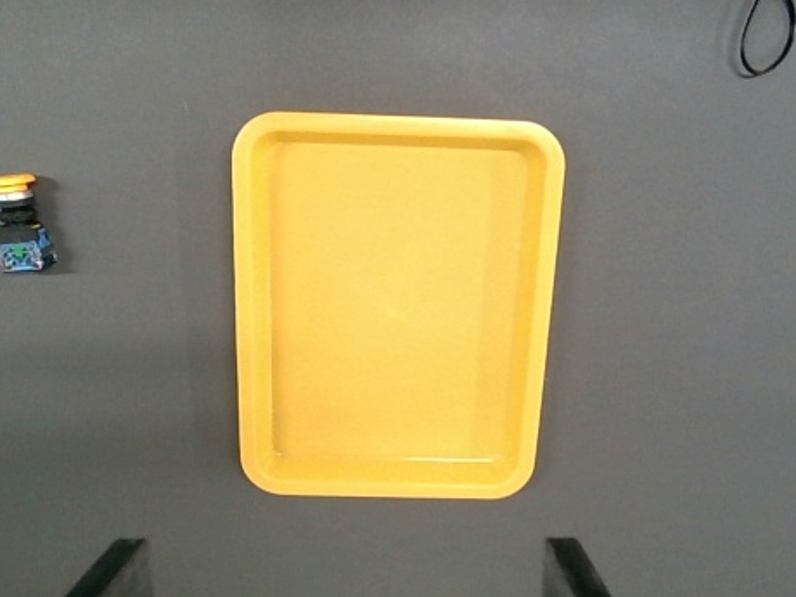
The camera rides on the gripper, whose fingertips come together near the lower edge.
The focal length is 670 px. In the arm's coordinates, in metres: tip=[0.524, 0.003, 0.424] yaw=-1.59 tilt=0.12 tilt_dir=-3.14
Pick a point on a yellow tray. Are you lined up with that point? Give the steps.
Yellow tray: pixel (400, 303)
Going straight down, the gripper lands at: (359, 280)
Gap right in the image ≈ 0.035 m
Gap up in the image ≈ -0.021 m
Image right, in the arm's axes = (cos(yaw), sin(yaw)) = (cos(-1.59), sin(-1.59)) = (-0.019, -1.000)
Image up, in the arm's axes = (-sin(yaw), cos(yaw)) = (1.000, -0.019)
Move = gap right × image right + gap up × image up = 0.035 × (-0.019, -1.000) + (-0.021) × (1.000, -0.019) = (-0.022, -0.035) m
Goal = tip + move = (0.524, 0.003) + (-0.022, -0.035) = (0.502, -0.032) m
Distance to move = √((-0.022)² + (-0.035)²) = 0.041 m
Lined up (within 0.02 m)? 0.041 ≥ 0.02, so no
